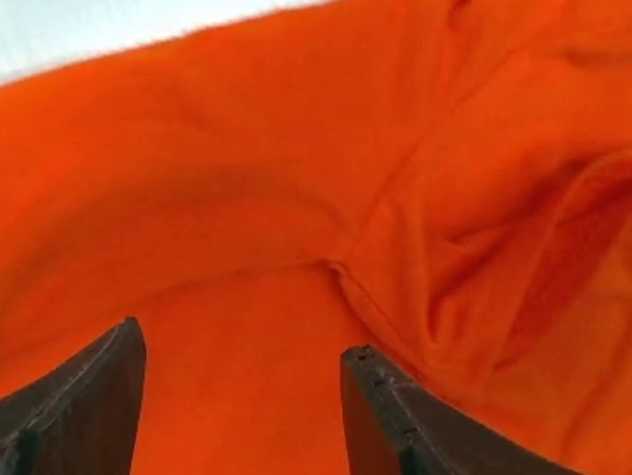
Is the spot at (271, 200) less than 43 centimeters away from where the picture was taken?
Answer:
Yes
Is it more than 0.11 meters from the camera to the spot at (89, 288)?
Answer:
Yes
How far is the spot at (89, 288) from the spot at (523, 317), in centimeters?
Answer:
17.5 centimeters
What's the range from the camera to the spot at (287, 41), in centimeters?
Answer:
23.5 centimeters
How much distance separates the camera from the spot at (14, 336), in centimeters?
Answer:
20.0 centimeters
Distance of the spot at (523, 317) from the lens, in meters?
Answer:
0.282 meters
